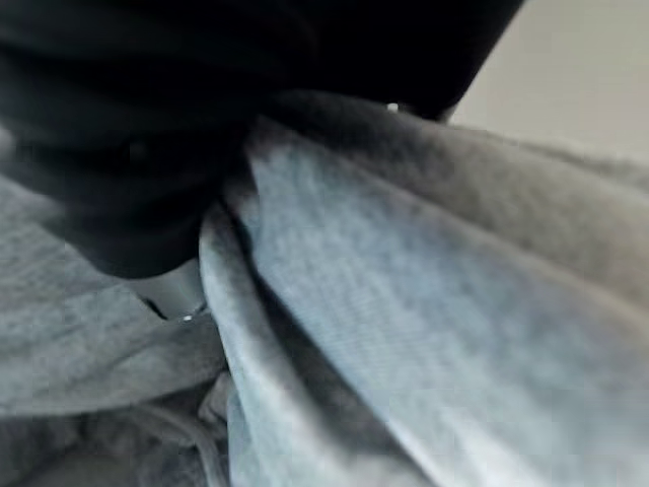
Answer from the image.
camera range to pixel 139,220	3 inches
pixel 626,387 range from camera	2 inches
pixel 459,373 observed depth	2 inches
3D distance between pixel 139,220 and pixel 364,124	2 inches
